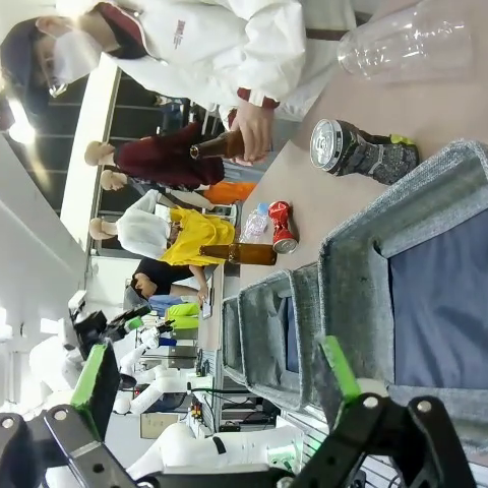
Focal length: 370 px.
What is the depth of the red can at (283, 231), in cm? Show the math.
Real size ~ 11.9 cm
Edges: (279, 201), (286, 253)
Size in the image = sqrt((286 - 279)**2 + (253 - 201)**2) = 52 px
Distance = focal length * real size / size in the image = 370 * 11.9 / 52 = 84.7 cm
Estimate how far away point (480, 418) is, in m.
0.235
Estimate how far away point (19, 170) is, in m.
3.200
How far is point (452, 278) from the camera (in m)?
0.310
